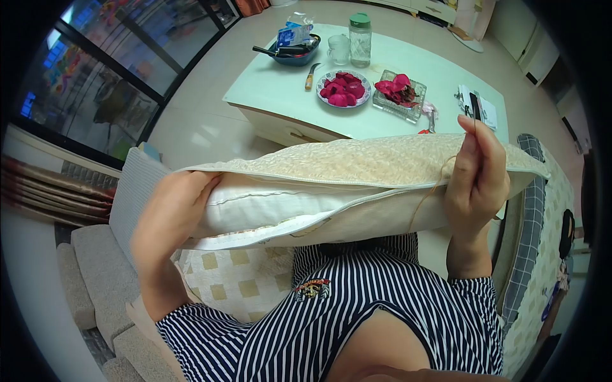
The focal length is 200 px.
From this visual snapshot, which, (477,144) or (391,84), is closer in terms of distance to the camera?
(477,144)

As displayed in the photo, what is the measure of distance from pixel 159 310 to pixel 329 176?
296mm

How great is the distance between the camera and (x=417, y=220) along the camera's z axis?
0.641ft

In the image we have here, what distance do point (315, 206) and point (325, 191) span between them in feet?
0.065

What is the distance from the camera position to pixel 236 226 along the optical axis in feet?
0.773

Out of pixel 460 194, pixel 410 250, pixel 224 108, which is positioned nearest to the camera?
pixel 460 194

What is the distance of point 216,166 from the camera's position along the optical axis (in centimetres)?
21.3

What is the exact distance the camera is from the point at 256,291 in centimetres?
60.8

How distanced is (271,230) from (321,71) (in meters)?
0.757

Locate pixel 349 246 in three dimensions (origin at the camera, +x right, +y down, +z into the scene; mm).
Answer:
(140, 134, 510)

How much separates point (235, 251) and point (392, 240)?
19.96 inches

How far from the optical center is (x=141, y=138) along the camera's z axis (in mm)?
1543

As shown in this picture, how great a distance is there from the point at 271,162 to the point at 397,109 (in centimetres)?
55.3

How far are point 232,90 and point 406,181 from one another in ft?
2.833

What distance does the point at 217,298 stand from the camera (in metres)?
0.621

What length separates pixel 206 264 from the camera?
0.654 meters

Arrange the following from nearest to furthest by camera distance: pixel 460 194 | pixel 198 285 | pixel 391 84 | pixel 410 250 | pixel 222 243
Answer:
pixel 460 194, pixel 222 243, pixel 410 250, pixel 391 84, pixel 198 285

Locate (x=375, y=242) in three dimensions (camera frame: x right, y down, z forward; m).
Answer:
(0.218, 0.125, 0.506)

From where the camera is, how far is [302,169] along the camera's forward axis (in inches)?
8.11

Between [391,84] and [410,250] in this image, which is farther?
[391,84]

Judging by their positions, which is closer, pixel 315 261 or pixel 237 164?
pixel 237 164

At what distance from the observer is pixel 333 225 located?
21.1cm

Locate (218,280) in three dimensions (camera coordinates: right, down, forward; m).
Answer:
(-0.293, 0.307, 0.630)
